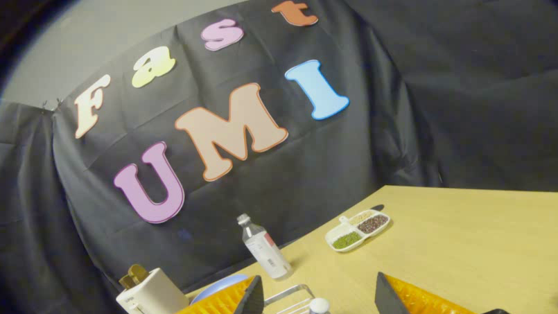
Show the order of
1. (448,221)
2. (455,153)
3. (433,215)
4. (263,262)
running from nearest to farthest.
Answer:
1. (448,221)
2. (433,215)
3. (263,262)
4. (455,153)

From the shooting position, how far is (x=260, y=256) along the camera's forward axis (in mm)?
458

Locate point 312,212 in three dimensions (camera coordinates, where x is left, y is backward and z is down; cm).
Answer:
(-12.5, -82.4, 23.9)

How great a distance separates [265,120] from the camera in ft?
2.843

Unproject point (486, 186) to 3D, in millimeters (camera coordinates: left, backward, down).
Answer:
(-827, -627, 99)

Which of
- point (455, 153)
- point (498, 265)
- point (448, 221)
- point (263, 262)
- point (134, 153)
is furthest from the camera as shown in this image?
point (134, 153)

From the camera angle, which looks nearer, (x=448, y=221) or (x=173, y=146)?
(x=448, y=221)

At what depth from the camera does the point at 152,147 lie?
840 millimetres

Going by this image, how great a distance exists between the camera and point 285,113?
2.864ft

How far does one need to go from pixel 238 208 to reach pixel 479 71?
1.091 meters

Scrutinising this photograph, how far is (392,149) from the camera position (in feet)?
2.684

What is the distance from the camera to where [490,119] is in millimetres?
546

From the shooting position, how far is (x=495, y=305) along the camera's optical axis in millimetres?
99

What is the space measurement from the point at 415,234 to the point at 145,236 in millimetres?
983

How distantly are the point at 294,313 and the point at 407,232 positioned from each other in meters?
0.285

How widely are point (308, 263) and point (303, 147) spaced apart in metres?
0.507

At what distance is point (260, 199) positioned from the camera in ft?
2.741

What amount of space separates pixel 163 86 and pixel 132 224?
0.688 meters

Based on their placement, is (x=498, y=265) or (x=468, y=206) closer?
(x=498, y=265)

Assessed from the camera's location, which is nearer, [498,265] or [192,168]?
[498,265]

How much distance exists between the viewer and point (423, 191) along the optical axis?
0.533m

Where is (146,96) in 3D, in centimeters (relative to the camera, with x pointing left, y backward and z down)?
(61.0, -86.8, -33.8)

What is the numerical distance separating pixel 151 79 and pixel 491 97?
138.4cm
